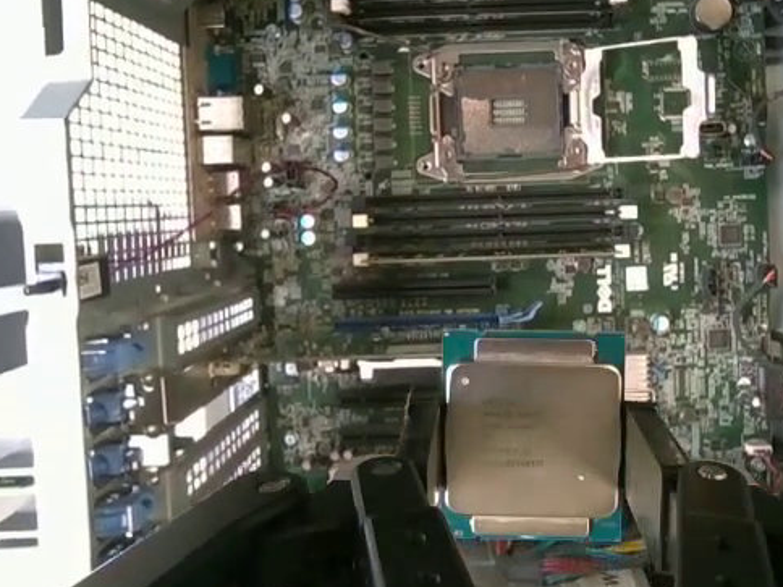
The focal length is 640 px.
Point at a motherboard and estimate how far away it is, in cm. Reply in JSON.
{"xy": [502, 139], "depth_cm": 35.2}
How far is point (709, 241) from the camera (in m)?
0.36
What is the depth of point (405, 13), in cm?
35.0
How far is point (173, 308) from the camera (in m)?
0.27
